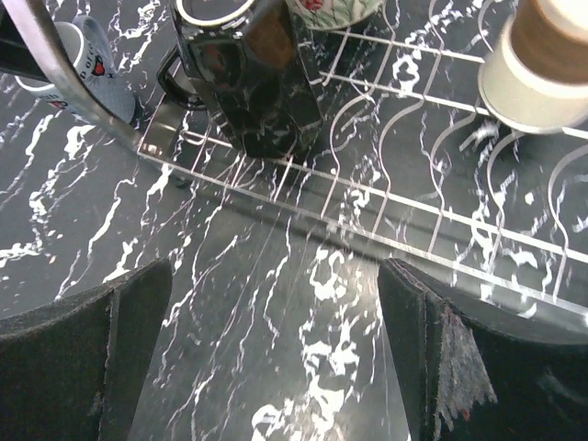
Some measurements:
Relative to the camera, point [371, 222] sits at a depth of 11.8in.
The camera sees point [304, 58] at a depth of 8.6in.
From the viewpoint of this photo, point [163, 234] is 13.3in away.
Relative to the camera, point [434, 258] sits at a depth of 11.1in.
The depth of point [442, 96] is 12.3in.
